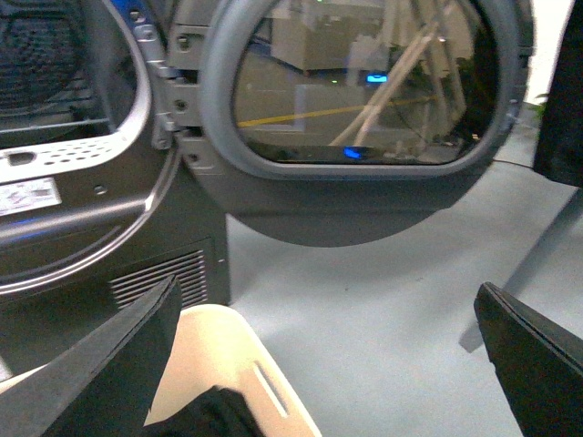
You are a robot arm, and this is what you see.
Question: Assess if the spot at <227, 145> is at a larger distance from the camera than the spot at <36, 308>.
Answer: no

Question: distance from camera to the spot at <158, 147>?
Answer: roughly 19.9 inches

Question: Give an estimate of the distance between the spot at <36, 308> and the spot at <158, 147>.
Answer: roughly 11.8 inches

